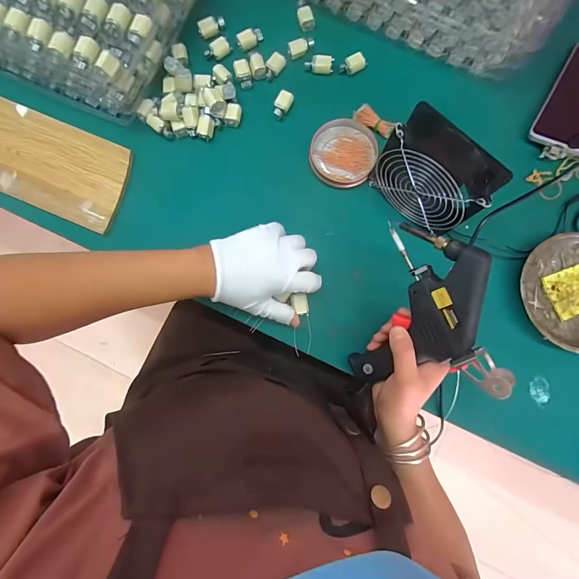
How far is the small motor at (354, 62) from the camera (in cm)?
44.8
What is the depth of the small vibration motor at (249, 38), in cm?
45.6
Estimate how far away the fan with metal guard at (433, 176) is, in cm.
37.6
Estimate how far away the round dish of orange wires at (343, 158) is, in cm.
44.1
